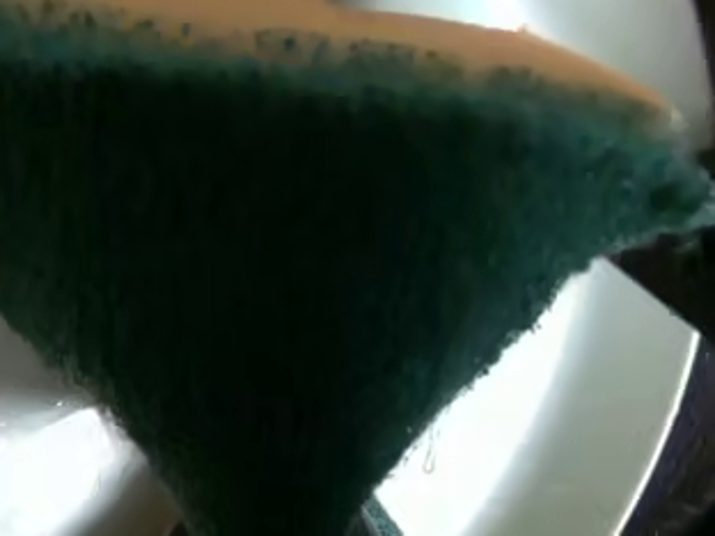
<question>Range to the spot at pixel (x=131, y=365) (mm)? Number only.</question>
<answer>65</answer>
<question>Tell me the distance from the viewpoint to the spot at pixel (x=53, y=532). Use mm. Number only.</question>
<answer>117</answer>
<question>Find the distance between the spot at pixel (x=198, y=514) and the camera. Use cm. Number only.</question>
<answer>7.0</answer>
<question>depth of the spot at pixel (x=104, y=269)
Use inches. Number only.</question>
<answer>2.5</answer>
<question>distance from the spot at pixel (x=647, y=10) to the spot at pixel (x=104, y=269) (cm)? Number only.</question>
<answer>10.8</answer>
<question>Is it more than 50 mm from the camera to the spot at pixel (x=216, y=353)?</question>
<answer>Yes.</answer>
